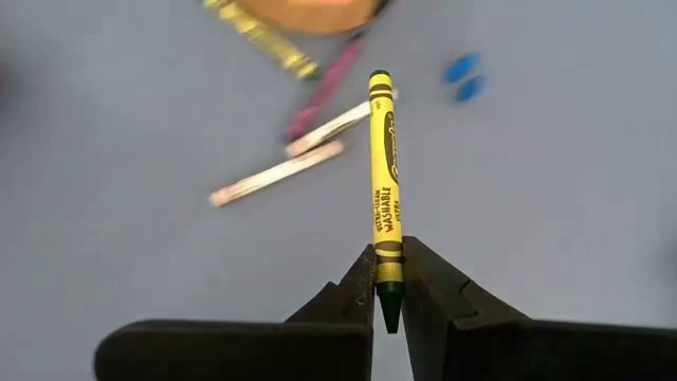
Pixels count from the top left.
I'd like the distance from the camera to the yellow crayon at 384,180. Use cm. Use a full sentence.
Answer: The range from the camera to the yellow crayon at 384,180 is 10.3 cm.
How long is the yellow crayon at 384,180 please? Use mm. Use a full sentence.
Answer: Measured along its longest side, the yellow crayon at 384,180 is about 81 mm.
